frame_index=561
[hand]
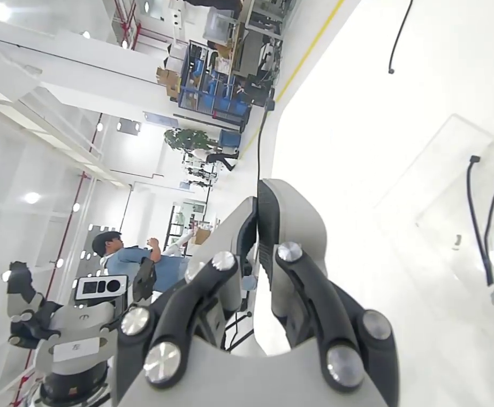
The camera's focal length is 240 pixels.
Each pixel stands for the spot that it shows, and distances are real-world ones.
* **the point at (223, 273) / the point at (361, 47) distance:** 0.40 meters
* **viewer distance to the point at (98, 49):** 4.13 meters
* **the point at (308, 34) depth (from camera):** 2.56 meters
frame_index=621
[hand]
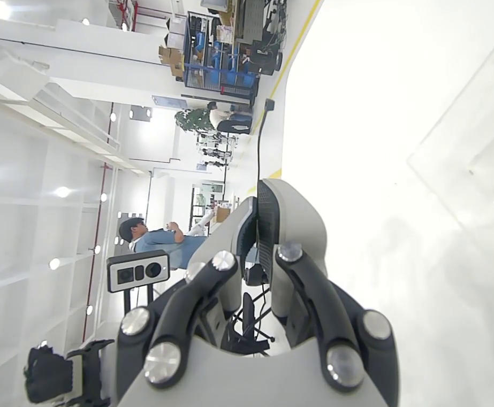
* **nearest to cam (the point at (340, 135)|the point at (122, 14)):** The point at (340, 135)
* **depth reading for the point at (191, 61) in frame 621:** 4.13 meters
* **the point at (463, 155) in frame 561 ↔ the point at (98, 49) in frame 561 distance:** 5.48 meters
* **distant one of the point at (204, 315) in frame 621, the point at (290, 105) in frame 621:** The point at (290, 105) in frame 621
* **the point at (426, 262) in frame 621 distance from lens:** 0.17 meters
